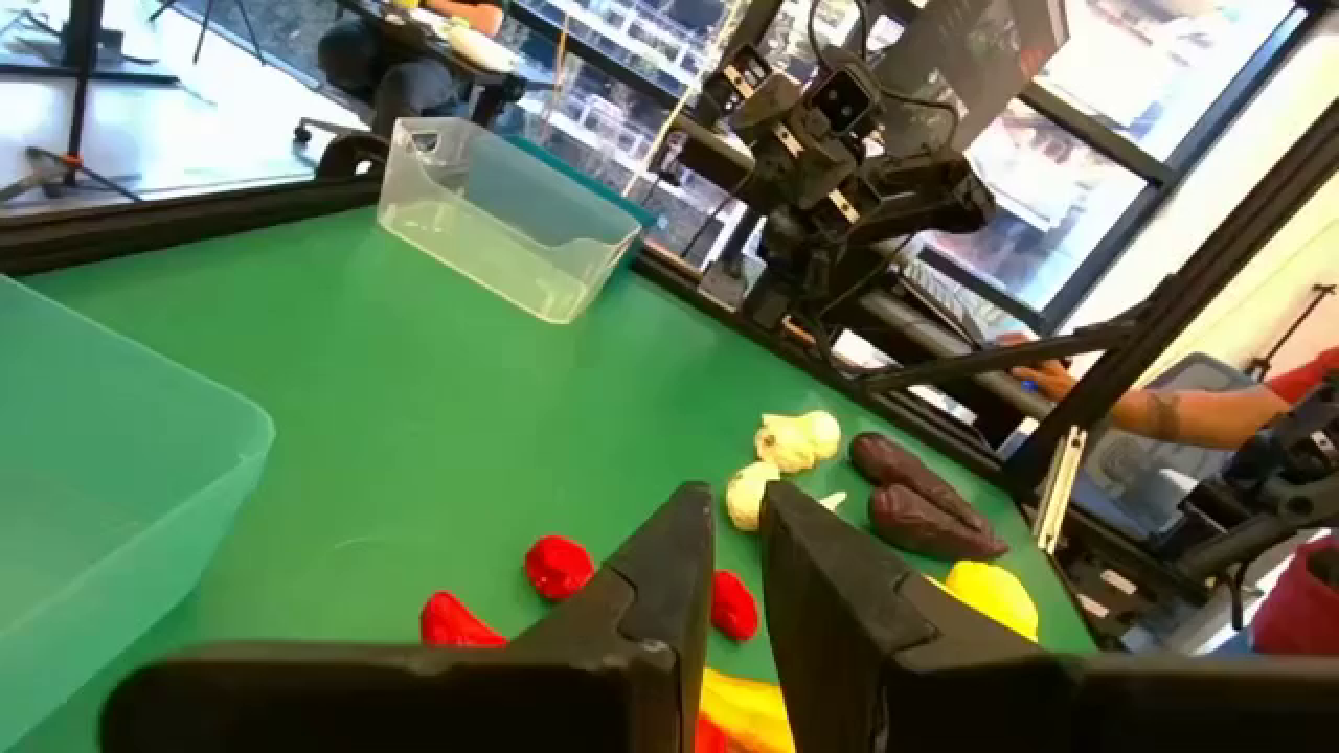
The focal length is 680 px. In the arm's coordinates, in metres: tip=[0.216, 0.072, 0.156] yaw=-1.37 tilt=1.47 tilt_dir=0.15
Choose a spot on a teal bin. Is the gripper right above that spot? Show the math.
Teal bin: at (132, 440)
Where the gripper would land: below the picture
Gap right in the picture ≈ -0.148 m
Gap up in the picture ≈ 0.104 m
Picture right, in the arm's axes = (cos(yaw), sin(yaw)) = (cos(-1.37), sin(-1.37)) = (0.199, -0.980)
Picture up, in the arm's axes = (-sin(yaw), cos(yaw)) = (0.980, 0.199)
Move = gap right × picture right + gap up × picture up = -0.148 × (0.199, -0.980) + 0.104 × (0.980, 0.199) = (0.072, 0.166) m
Goal = tip + move = (0.216, 0.072) + (0.072, 0.166) = (0.288, 0.238) m
Distance to move = √(0.072² + 0.166²) = 0.181 m
Lined up (within 0.02 m)? 0.181 ≥ 0.02, so no
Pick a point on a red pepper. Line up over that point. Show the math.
Red pepper: at (559, 567)
Where the gripper would land: below the picture
Gap right in the picture ≈ 0.010 m
Gap up in the picture ≈ 0.145 m
Picture right, in the arm's axes = (cos(yaw), sin(yaw)) = (cos(-1.37), sin(-1.37)) = (0.199, -0.980)
Picture up, in the arm's axes = (-sin(yaw), cos(yaw)) = (0.980, 0.199)
Move = gap right × picture right + gap up × picture up = 0.010 × (0.199, -0.980) + 0.145 × (0.980, 0.199) = (0.144, 0.019) m
Goal = tip + move = (0.216, 0.072) + (0.144, 0.019) = (0.360, 0.091) m
Distance to move = √(0.144² + 0.019²) = 0.145 m
Lined up to begin with (within 0.02 m)? 0.145 ≥ 0.02, so no
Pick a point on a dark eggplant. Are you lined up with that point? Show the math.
Dark eggplant: at (909, 521)
Where the gripper would land: below the picture
Gap right in the picture ≈ 0.263 m
Gap up in the picture ≈ 0.325 m
Picture right, in the arm's axes = (cos(yaw), sin(yaw)) = (cos(-1.37), sin(-1.37)) = (0.199, -0.980)
Picture up, in the arm's axes = (-sin(yaw), cos(yaw)) = (0.980, 0.199)
Move = gap right × picture right + gap up × picture up = 0.263 × (0.199, -0.980) + 0.325 × (0.980, 0.199) = (0.371, -0.193) m
Goal = tip + move = (0.216, 0.072) + (0.371, -0.193) = (0.587, -0.121) m
Distance to move = √(0.371² + (-0.193)²) = 0.418 m
Lined up (within 0.02 m)? 0.418 ≥ 0.02, so no
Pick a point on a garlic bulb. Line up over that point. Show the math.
Garlic bulb: at (745, 488)
Where the gripper would land: below the picture
Gap right in the picture ≈ 0.115 m
Gap up in the picture ≈ 0.271 m
Picture right, in the arm's axes = (cos(yaw), sin(yaw)) = (cos(-1.37), sin(-1.37)) = (0.199, -0.980)
Picture up, in the arm's axes = (-sin(yaw), cos(yaw)) = (0.980, 0.199)
Move = gap right × picture right + gap up × picture up = 0.115 × (0.199, -0.980) + 0.271 × (0.980, 0.199) = (0.288, -0.059) m
Goal = tip + move = (0.216, 0.072) + (0.288, -0.059) = (0.504, 0.013) m
Distance to move = √(0.288² + (-0.059)²) = 0.294 m
Lined up to begin with (within 0.02 m)? 0.294 ≥ 0.02, so no
